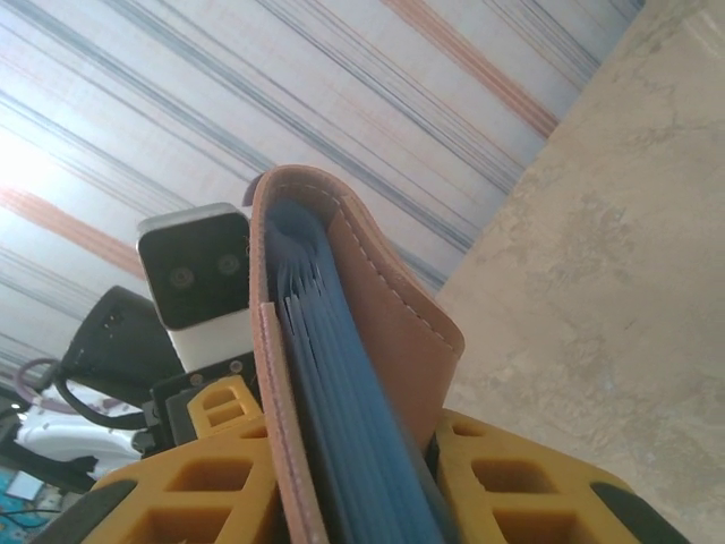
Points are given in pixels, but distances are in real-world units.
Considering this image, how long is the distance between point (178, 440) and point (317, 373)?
0.309 feet

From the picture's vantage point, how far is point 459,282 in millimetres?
644

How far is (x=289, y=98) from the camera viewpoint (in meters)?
0.627

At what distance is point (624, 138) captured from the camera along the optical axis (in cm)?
49.8

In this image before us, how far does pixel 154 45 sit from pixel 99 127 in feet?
0.438

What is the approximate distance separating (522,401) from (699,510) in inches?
6.58

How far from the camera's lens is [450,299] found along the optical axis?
2.101ft

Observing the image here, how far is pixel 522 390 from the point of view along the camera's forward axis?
432 millimetres

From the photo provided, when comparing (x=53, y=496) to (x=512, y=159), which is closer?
(x=53, y=496)

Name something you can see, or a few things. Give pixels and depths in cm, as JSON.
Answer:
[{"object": "credit cards", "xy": [341, 387], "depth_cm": 6.1}]

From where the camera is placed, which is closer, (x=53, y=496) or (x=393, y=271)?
(x=393, y=271)

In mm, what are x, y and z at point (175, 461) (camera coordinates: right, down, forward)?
(-29, 30, 69)

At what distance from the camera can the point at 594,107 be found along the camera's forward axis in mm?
584

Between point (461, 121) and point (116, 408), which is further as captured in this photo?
point (461, 121)

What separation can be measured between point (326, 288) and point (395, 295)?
0.011m

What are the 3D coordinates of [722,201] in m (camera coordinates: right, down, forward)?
(0.292, -0.055, 0.356)

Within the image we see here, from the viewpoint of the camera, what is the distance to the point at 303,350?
64 millimetres

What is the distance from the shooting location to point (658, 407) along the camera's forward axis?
31.4cm
